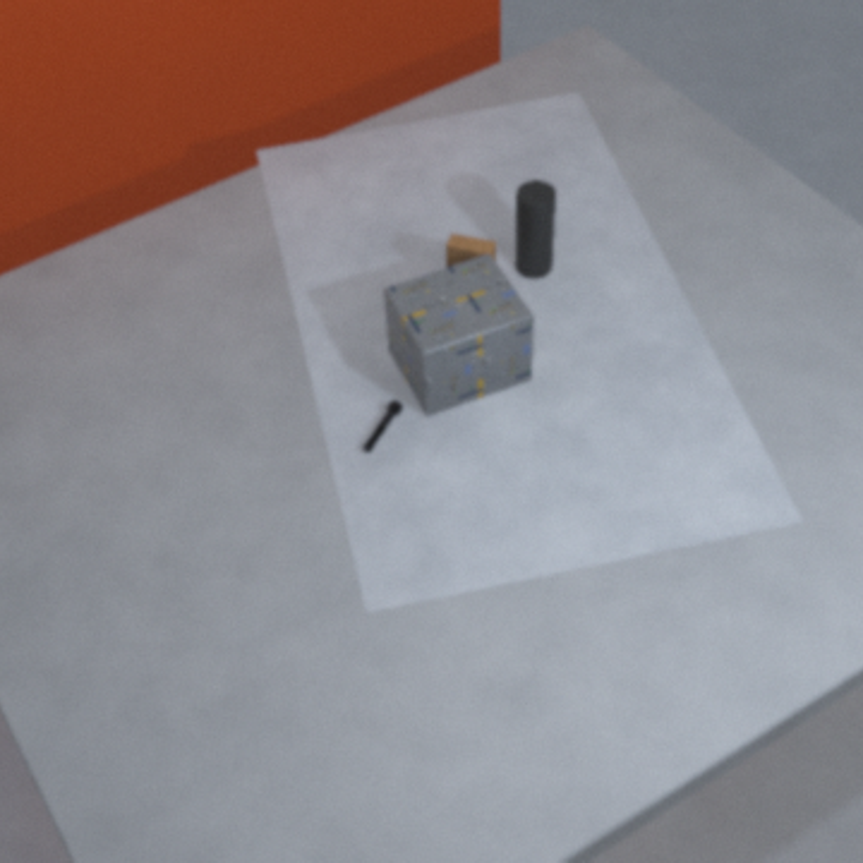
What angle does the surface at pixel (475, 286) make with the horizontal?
approximately 0 degrees

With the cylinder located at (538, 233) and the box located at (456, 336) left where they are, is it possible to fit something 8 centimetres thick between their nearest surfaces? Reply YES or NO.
NO

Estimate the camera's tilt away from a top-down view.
approximately 41 degrees

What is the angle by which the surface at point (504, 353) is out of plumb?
approximately 0 degrees

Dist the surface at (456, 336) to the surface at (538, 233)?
approximately 16 centimetres

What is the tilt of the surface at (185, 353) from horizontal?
approximately 0 degrees

